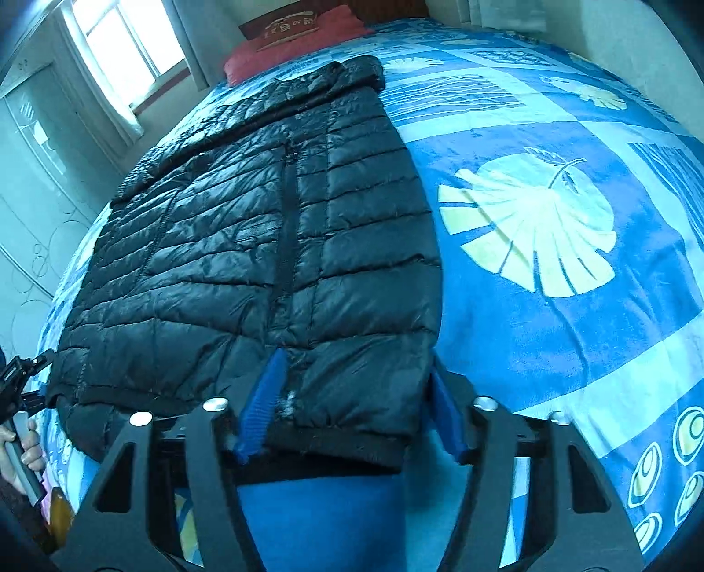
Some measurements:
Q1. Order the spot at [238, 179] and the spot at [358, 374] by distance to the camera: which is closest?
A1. spot at [358, 374]

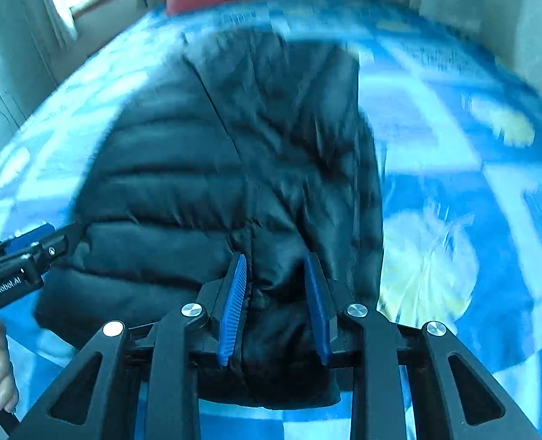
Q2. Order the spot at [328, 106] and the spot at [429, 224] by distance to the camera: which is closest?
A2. spot at [328, 106]

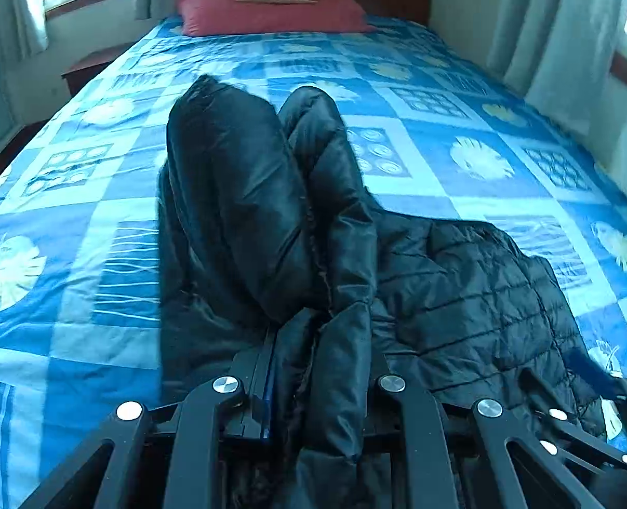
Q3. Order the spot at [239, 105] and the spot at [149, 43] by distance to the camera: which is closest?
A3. spot at [239, 105]

